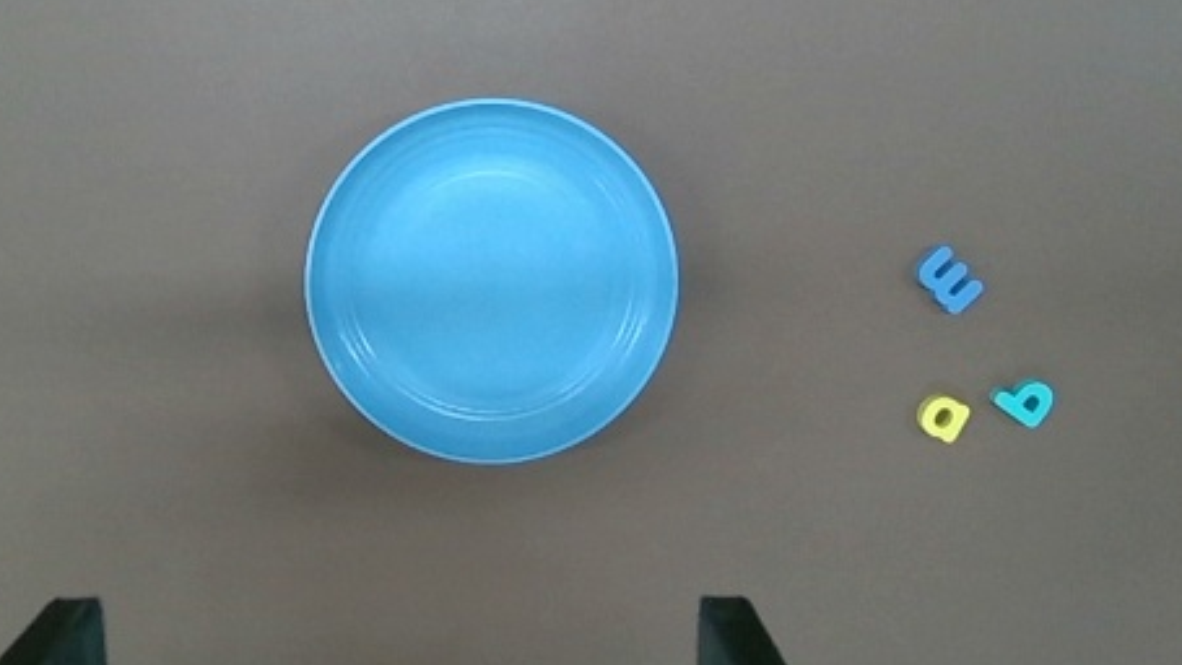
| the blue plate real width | 196mm |
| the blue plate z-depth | 553mm |
